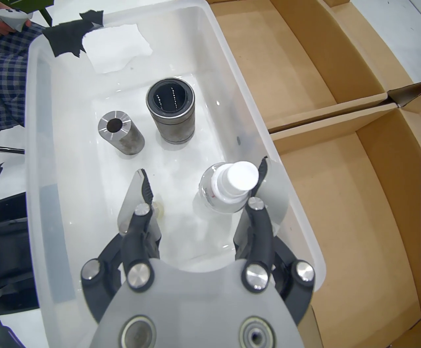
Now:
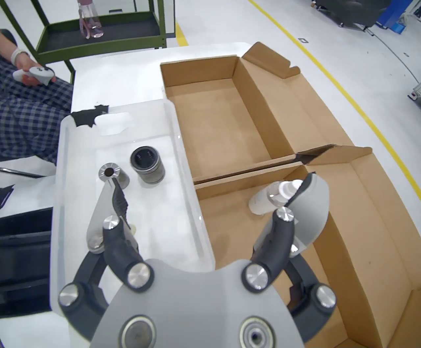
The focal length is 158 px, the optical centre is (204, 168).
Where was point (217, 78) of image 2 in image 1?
out of view
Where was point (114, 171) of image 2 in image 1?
[122, 123]
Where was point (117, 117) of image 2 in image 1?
[118, 35]
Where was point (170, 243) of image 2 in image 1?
[215, 225]
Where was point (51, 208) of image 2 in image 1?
[49, 186]
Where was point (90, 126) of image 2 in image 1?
[77, 54]
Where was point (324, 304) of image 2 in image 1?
on the gripper
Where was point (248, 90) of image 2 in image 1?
[301, 7]
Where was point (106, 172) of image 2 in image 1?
[110, 127]
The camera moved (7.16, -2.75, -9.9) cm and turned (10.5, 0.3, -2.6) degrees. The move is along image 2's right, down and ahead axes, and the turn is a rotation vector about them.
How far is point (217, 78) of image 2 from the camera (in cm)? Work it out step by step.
Same point in image 1: out of view, so can't triangulate
Depth by eye ≈ 45.8 cm
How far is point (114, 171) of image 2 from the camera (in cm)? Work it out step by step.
Same point in image 1: (122, 123)
Lens distortion: small
Corrected for the turn = (122, 123) rotated by (-10.5, -0.3, 2.6) degrees = (125, 149)
Disparity in y = 149 - 171 = -22 px
Pixels from centre = 149 - 168 = -19 px
Depth = (focal length · move down - pixels from centre · move ahead) / disparity = (158 · (-2.75) - (-19) · (-9.9)) / (-22) = (-434.5 - 188.1) / (-22) = -622.6 / (-22) = 28.3 cm
